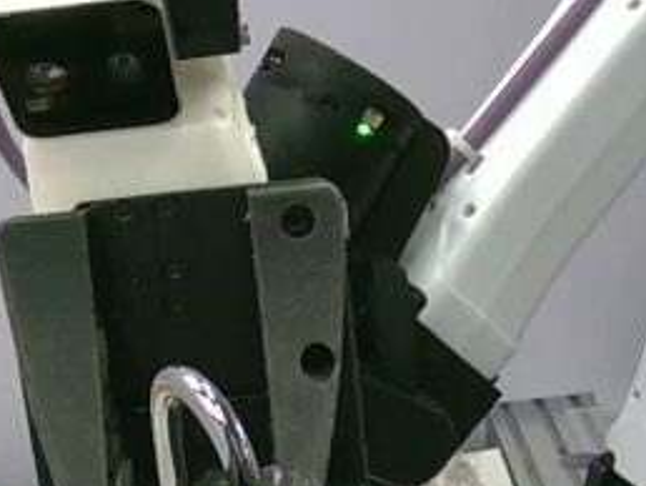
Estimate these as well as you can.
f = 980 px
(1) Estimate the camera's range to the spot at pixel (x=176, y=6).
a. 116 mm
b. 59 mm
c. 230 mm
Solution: c
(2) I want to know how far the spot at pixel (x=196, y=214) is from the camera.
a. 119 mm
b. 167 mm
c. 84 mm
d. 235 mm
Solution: d
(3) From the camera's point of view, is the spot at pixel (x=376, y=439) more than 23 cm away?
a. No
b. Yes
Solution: b
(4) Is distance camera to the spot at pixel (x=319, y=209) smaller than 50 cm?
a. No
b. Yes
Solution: b
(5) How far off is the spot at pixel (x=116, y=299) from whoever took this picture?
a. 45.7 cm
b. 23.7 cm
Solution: b
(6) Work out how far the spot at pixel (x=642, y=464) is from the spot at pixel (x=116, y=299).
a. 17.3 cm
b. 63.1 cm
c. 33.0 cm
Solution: c
